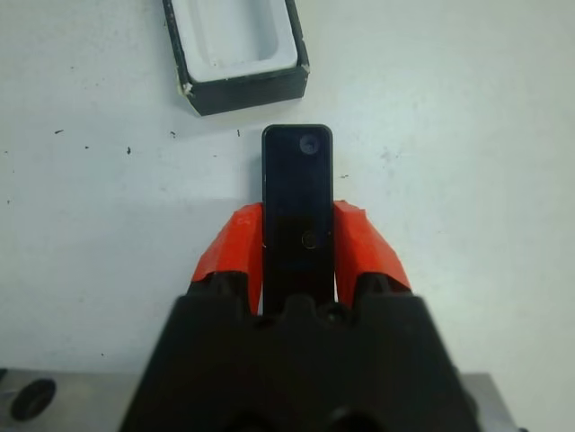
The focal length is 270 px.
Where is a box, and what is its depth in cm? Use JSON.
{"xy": [235, 49], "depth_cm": 11.6}
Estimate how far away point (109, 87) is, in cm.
11.4
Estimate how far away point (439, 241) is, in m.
0.127
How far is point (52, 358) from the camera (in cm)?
10.9
